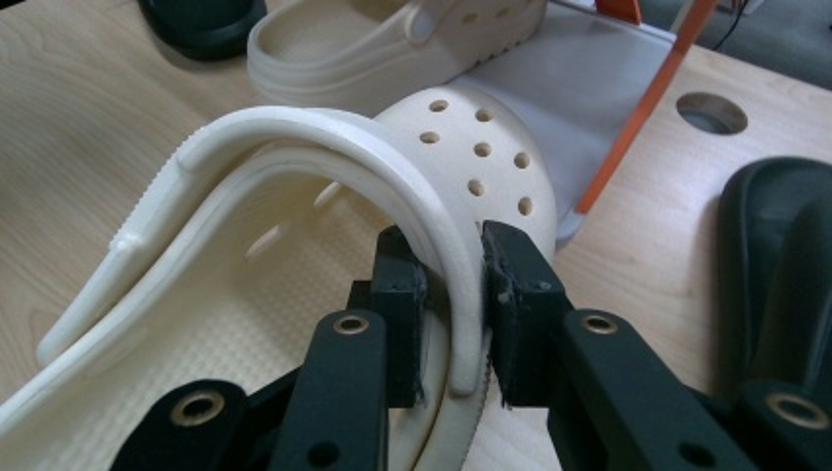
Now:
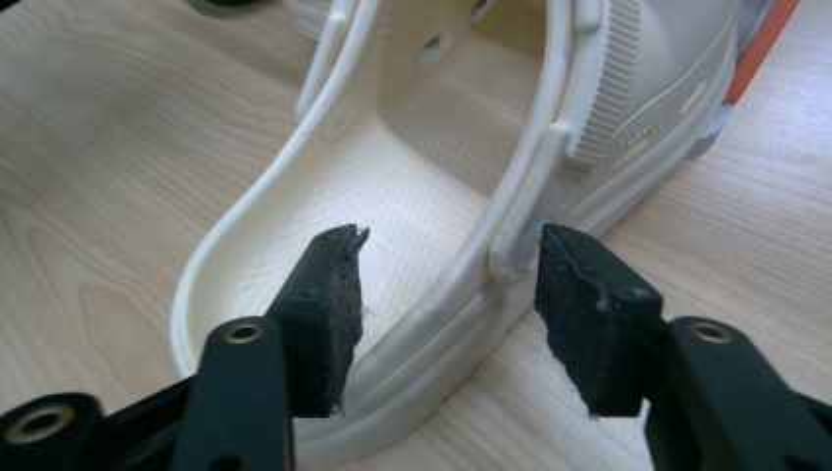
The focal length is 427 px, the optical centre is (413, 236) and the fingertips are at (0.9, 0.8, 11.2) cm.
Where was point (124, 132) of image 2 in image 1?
[85, 168]
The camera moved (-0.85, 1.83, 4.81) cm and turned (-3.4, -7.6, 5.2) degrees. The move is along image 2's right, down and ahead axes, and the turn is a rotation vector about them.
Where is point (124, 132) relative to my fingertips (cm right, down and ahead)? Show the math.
Same point in image 1: (85, 168)
Lens distortion: small
Corrected for the turn = (85, 168) rotated by (3.4, 7.6, -5.2) degrees = (159, 174)
Parallax in y = 174 - 132 = 42 px
Pixels from centre = 174 - 236 = -62 px
Depth = (focal length × move down - pixels from centre × move ahead) / parallax = (427 × 1.83 - (-62) × 4.81) / 42 = (781.41 - (-298.22)) / 42 = 1079.63 / 42 = 25.7 cm
Right of the camera ≈ -17.6 cm
Down from the camera ≈ -6.3 cm
From the fingertips = (right, down, depth) - fingertips = (-17.6, -6.3, 25.7) - (0.9, 0.8, 11.2) = (-18.5, -7.1, 14.5) cm
Would closing now pinch that exact spot? no
